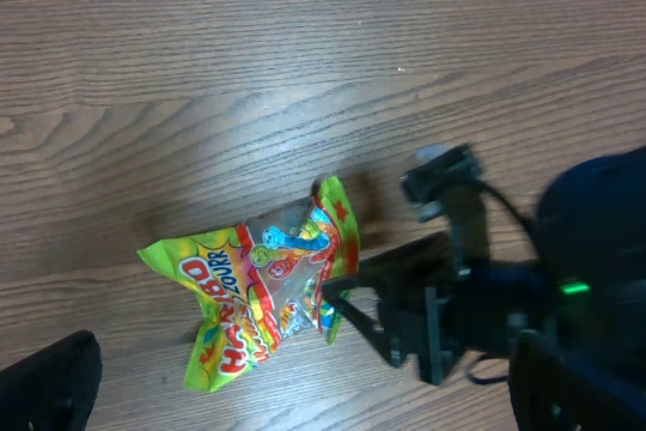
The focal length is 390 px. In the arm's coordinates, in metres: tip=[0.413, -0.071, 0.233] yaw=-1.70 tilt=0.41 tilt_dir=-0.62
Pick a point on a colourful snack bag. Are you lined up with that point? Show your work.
Colourful snack bag: pixel (254, 267)
Going straight down, the gripper lands at: (244, 234)
Offset right in the image ≈ 0.006 m
Offset up in the image ≈ -0.023 m
Image right, in the arm's axes = (cos(yaw), sin(yaw)) = (cos(-1.70), sin(-1.70)) = (-0.129, -0.992)
Image up, in the arm's axes = (-sin(yaw), cos(yaw)) = (0.992, -0.129)
Move = offset right × image right + offset up × image up = 0.006 × (-0.129, -0.992) + (-0.023) × (0.992, -0.129) = (-0.024, -0.003) m
New position = tip + move = (0.413, -0.071) + (-0.024, -0.003) = (0.389, -0.074) m
Distance to move = √((-0.024)² + (-0.003)²) = 0.024 m
Lined up (within 0.02 m)? 0.024 ≥ 0.02, so no
